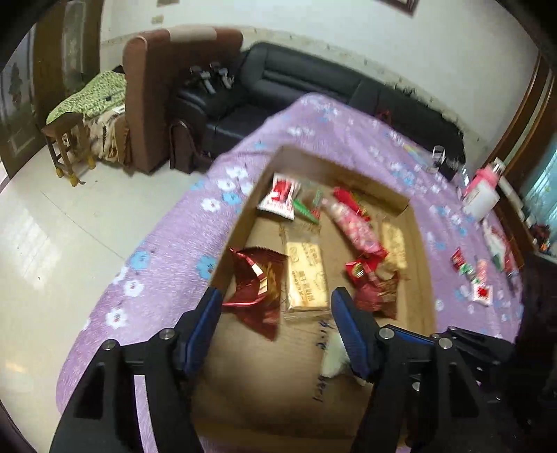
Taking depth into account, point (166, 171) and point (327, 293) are 1437 mm apart.
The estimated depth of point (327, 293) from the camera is 180 mm.
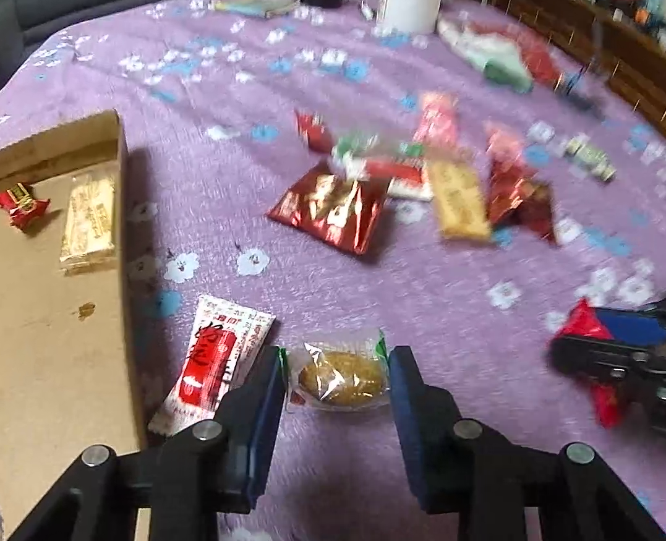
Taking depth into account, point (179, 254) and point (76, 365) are 87 mm apart.
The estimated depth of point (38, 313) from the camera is 169 mm.
